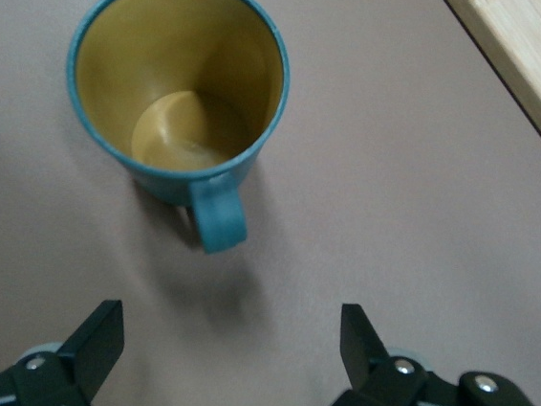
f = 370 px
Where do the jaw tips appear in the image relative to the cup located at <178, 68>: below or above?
below
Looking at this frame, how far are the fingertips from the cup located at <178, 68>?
around 13.7 cm
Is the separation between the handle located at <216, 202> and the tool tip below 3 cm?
no
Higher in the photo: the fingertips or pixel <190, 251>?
pixel <190, 251>
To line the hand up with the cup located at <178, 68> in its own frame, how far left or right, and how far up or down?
3.3 cm to the left, 12.2 cm up
